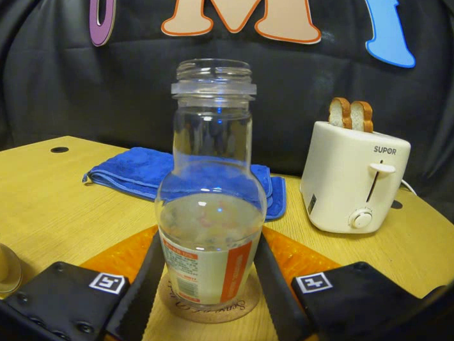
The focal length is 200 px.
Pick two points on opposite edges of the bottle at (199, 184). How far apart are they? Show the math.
Actual span: about 5.0 cm
Edge pixels: (160, 184), (260, 184)
Span in pixels = 260 - 160 = 100 px
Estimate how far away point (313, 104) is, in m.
0.405
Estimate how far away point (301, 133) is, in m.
0.430
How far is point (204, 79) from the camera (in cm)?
8.2
